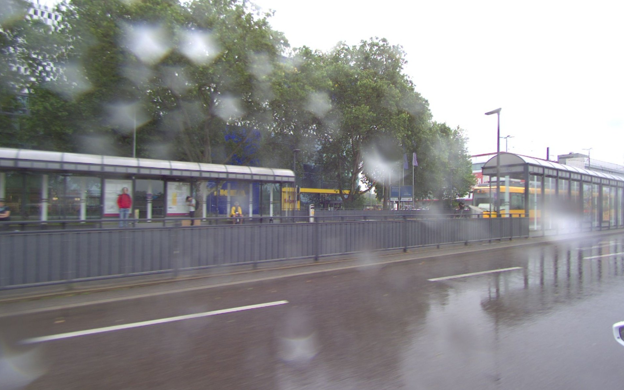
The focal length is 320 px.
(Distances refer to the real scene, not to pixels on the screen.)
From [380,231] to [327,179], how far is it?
34.8m

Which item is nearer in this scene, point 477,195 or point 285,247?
point 285,247

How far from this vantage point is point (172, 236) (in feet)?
17.7

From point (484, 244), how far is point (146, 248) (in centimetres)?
916

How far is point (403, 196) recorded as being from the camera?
45.8m

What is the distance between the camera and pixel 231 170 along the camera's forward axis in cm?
1718

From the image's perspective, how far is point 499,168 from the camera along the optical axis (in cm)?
1331

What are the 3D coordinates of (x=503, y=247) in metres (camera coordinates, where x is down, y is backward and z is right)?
(1.60, -10.15, 6.04)

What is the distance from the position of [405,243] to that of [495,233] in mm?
4533

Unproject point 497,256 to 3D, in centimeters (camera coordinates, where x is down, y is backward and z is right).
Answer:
(207, -1130, 652)

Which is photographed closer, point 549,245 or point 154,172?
point 549,245

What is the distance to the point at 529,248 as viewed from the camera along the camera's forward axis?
9707 mm

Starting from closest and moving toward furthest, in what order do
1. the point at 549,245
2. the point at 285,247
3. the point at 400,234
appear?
the point at 285,247
the point at 400,234
the point at 549,245

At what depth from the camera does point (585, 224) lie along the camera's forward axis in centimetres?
1626

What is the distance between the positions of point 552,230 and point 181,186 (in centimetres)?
1802

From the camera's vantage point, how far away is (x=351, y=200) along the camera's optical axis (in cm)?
3903

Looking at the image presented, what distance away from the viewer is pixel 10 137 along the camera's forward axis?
25320 millimetres

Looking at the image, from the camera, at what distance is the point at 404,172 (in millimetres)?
53422

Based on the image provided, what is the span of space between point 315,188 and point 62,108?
47236mm

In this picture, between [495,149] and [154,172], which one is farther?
[154,172]

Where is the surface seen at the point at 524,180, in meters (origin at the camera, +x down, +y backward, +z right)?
(-0.55, -12.56, 8.30)

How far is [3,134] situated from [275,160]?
2321 cm

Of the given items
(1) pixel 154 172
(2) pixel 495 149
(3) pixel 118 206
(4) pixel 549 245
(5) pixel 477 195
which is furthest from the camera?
(5) pixel 477 195
